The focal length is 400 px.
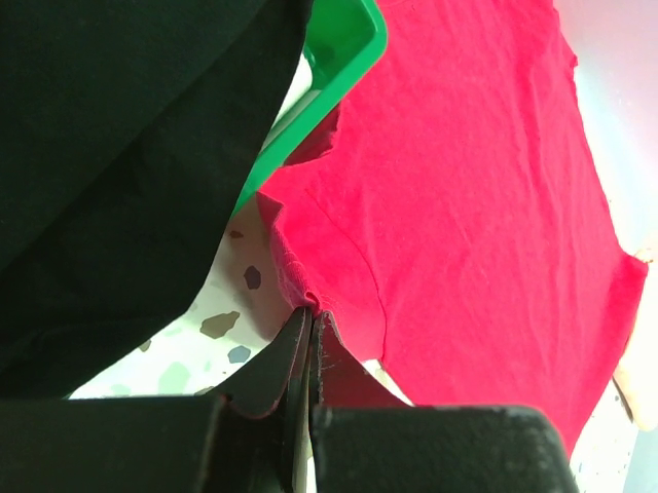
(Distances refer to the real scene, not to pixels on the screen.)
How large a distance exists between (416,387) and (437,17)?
0.340 m

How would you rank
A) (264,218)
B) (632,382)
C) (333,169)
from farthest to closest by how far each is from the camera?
(632,382), (333,169), (264,218)

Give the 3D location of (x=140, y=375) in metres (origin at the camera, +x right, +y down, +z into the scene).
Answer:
(-0.111, 0.072, 0.226)

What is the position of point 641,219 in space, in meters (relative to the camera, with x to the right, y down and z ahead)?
(0.526, -0.053, 0.682)

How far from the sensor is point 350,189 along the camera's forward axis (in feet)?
1.022

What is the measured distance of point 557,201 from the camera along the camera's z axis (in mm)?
509

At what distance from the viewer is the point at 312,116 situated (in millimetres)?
216

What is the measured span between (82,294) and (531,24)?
0.513 m

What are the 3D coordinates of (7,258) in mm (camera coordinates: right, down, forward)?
(-105, 3, 127)

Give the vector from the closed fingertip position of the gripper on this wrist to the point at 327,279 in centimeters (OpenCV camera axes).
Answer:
(0.2, -0.2, 15.0)

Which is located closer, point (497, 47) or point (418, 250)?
point (418, 250)

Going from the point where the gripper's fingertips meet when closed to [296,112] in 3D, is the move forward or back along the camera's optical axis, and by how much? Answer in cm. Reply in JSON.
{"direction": "forward", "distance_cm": 6.6}

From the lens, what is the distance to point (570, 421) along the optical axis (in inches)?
22.15

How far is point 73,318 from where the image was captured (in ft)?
0.511

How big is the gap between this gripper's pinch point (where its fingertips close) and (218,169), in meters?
0.078

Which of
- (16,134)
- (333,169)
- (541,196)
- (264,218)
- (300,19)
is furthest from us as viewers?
(541,196)

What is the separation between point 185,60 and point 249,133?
4.7 centimetres

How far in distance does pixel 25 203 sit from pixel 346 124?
229 millimetres

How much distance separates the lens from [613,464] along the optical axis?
67.8 centimetres

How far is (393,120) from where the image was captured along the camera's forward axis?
33.6 centimetres

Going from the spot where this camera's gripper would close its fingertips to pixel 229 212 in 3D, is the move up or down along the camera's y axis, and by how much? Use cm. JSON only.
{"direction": "up", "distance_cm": 4.1}

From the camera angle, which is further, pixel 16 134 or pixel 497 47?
pixel 497 47

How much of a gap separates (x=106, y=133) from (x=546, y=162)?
49.6 centimetres

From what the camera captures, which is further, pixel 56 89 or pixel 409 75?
pixel 409 75

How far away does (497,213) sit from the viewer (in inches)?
16.98

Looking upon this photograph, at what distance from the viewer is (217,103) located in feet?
0.540

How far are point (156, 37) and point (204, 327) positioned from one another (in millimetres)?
170
